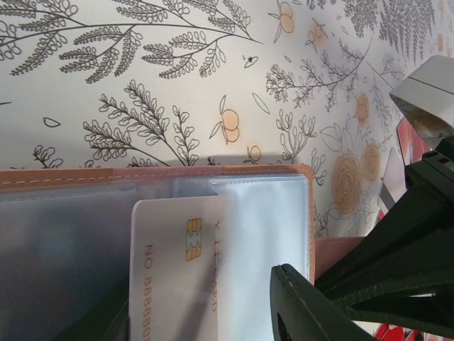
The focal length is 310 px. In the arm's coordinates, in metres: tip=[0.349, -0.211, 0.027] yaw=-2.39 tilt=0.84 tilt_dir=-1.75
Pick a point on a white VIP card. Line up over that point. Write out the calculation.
White VIP card: at (174, 241)
Going straight down, the gripper lands at: (202, 275)
Error right in the picture: about -0.013 m
Error up in the picture: about 0.014 m
Picture right, in the arm's axes = (cos(yaw), sin(yaw)) = (cos(-2.39), sin(-2.39)) = (-0.731, -0.683)
Picture up, in the arm's axes = (-sin(yaw), cos(yaw)) = (0.683, -0.731)
Move = error right * picture right + error up * picture up = -0.013 * (-0.731, -0.683) + 0.014 * (0.683, -0.731) = (0.019, -0.001) m
Target = tip + move = (0.349, -0.211) + (0.019, -0.001) = (0.368, -0.212) m
Length of the move = sqrt(0.019^2 + (-0.001)^2) = 0.019 m
Lined up before moving (within 0.02 m)? 0.019 < 0.02, so yes
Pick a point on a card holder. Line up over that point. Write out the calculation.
Card holder: at (20, 232)
Going straight down, the gripper lands at: (202, 275)
Error right in the picture: about -0.051 m
Error up in the picture: about 0.020 m
Picture right, in the arm's axes = (cos(yaw), sin(yaw)) = (cos(-2.39), sin(-2.39)) = (-0.731, -0.683)
Picture up, in the arm's axes = (-sin(yaw), cos(yaw)) = (0.683, -0.731)
Move = error right * picture right + error up * picture up = -0.051 * (-0.731, -0.683) + 0.020 * (0.683, -0.731) = (0.051, 0.020) m
Target = tip + move = (0.349, -0.211) + (0.051, 0.020) = (0.400, -0.191) m
Length of the move = sqrt(0.051^2 + 0.020^2) = 0.055 m
Lined up before moving (within 0.02 m)? 0.055 >= 0.02, so no
